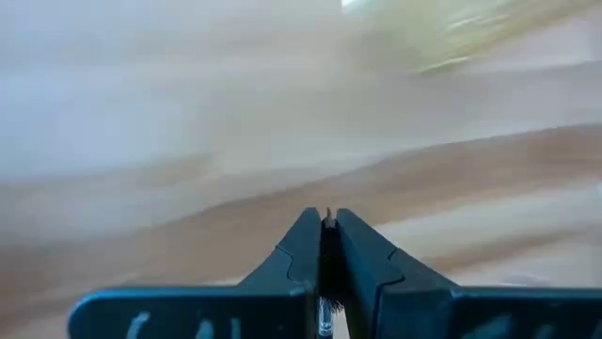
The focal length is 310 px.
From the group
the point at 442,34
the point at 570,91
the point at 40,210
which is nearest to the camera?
the point at 40,210

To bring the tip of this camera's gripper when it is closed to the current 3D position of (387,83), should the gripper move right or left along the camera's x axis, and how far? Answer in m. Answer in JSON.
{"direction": "right", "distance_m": 0.043}

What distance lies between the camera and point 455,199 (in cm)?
21.5

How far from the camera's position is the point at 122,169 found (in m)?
0.159

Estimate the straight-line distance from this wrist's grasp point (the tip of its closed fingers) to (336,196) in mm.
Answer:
82

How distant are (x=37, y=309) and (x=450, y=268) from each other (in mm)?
251

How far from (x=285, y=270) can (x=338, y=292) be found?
0.110 feet

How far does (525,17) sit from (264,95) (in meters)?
0.200

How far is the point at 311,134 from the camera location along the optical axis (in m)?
0.184

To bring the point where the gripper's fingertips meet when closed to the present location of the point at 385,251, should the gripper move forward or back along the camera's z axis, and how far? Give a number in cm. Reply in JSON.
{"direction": "back", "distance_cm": 3.6}

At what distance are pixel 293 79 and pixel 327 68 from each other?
22 mm

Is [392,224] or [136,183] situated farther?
[392,224]

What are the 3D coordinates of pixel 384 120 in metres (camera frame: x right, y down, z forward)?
(0.052, -0.034, 0.195)

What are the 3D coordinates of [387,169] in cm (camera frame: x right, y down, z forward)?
(5.5, -0.2, 19.9)

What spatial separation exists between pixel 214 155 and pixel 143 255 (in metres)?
0.066

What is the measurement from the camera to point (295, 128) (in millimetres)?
181

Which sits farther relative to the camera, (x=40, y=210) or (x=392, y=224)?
(x=392, y=224)

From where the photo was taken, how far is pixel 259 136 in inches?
6.91

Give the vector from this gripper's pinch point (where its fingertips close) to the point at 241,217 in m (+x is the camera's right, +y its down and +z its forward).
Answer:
(-0.046, 0.007, 0.067)

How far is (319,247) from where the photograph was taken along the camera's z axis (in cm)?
7.6

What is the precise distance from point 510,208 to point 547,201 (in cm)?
3.8

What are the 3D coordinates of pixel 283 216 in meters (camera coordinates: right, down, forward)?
(-0.012, 0.026, 0.183)

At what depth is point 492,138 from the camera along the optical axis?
21.9 cm

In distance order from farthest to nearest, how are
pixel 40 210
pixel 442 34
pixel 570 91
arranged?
pixel 570 91 → pixel 442 34 → pixel 40 210

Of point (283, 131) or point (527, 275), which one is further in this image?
point (527, 275)

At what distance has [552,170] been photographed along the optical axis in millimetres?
237

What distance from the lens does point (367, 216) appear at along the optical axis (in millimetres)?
198
